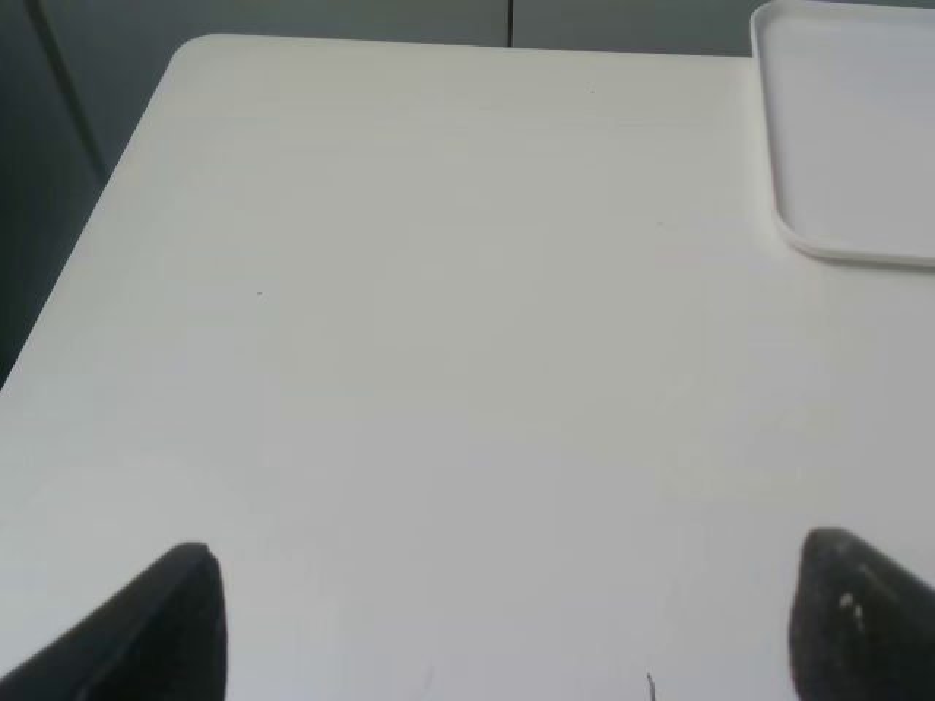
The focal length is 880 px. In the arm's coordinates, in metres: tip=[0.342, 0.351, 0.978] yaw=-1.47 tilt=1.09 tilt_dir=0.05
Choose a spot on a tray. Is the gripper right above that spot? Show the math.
Tray: pixel (848, 132)
Spot straight below the gripper: below the picture
Gap right in the picture ≈ 0.213 m
Gap up in the picture ≈ 0.339 m
Picture right, in the arm's axes = (cos(yaw), sin(yaw)) = (cos(-1.47), sin(-1.47)) = (0.101, -0.995)
Picture up, in the arm's axes = (-sin(yaw), cos(yaw)) = (0.995, 0.101)
Move = gap right · picture right + gap up · picture up = 0.213 · (0.101, -0.995) + 0.339 · (0.995, 0.101) = (0.359, -0.178) m
Target = tip + move = (0.342, 0.351) + (0.359, -0.178) = (0.701, 0.173) m
Length of the move = √(0.359² + (-0.178)²) = 0.401 m
Lined up (within 0.02 m)? 0.401 ≥ 0.02, so no
